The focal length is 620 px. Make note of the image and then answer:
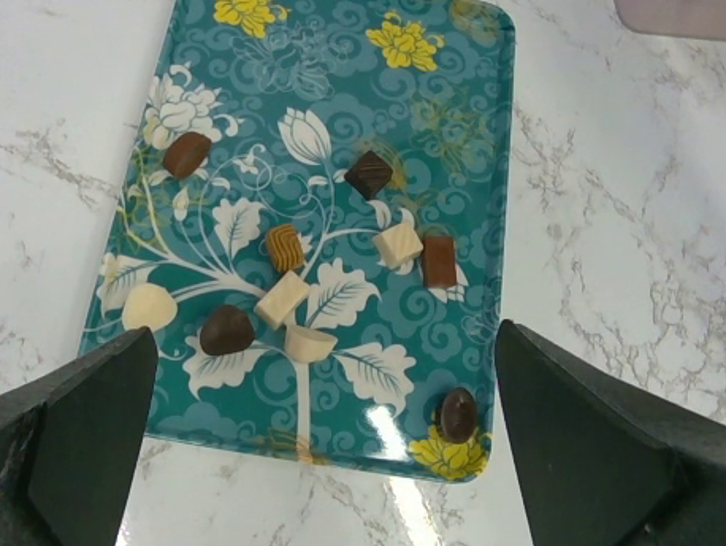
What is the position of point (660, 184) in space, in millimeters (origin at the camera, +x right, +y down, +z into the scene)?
(243, -72, 519)

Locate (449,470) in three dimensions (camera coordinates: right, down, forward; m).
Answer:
(0.056, 0.128, 0.407)

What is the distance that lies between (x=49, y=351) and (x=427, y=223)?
26.7 centimetres

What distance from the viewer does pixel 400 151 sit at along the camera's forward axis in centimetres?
46.6

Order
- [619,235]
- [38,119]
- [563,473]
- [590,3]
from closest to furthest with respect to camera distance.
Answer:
[563,473], [38,119], [619,235], [590,3]

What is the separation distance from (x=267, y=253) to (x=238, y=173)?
0.061m

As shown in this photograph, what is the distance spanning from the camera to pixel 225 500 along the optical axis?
1.233 ft

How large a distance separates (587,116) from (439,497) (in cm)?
32.7

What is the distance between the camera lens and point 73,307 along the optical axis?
386 mm

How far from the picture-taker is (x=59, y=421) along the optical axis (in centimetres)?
9.5

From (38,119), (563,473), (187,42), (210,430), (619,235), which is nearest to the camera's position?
(563,473)

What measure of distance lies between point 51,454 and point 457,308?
367mm

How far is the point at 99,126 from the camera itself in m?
0.423

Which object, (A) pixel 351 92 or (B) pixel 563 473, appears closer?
(B) pixel 563 473

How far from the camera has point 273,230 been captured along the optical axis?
400 millimetres

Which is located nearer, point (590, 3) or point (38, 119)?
point (38, 119)

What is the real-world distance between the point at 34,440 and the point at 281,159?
1.214 ft

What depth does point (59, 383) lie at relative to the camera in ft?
0.337

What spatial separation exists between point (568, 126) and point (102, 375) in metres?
0.477

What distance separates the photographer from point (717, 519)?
0.215 feet

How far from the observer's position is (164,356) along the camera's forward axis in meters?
0.387

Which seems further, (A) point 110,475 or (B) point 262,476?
(B) point 262,476

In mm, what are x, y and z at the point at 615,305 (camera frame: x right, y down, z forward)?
(190, 24, 477)
